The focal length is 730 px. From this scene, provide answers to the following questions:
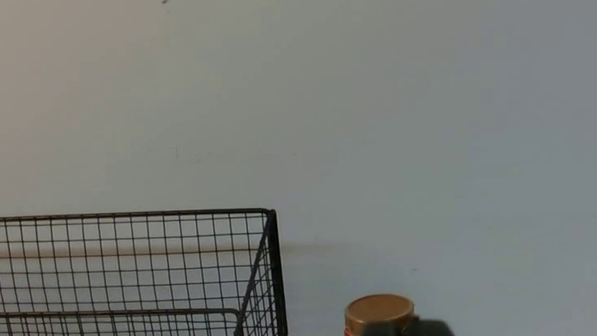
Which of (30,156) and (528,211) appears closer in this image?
(528,211)

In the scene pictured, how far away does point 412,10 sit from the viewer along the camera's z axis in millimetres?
564

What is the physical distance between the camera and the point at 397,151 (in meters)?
0.592

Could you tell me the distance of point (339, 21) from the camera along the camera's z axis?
0.578 m

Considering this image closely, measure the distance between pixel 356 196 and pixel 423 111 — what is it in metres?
0.090

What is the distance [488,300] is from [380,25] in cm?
24.5

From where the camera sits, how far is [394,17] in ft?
1.863

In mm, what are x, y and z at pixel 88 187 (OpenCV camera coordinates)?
(-178, 17, 656)

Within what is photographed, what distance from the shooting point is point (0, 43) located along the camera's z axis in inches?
25.26

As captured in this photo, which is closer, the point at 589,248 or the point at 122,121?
the point at 589,248

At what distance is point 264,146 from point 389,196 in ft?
0.364

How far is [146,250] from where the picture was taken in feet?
2.161

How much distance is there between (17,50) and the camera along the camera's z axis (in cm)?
63.9

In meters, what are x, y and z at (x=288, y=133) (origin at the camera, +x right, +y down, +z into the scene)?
(-0.008, -0.028, 0.608)

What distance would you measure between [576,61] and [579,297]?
19.4cm

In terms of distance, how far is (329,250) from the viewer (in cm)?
62.3

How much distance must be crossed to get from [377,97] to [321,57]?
5.5 centimetres

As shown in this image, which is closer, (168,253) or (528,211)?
(528,211)

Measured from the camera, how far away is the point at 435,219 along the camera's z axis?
1.961 ft

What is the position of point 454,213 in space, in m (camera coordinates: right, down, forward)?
(0.128, 0.037, 0.593)

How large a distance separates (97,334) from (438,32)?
0.407 meters
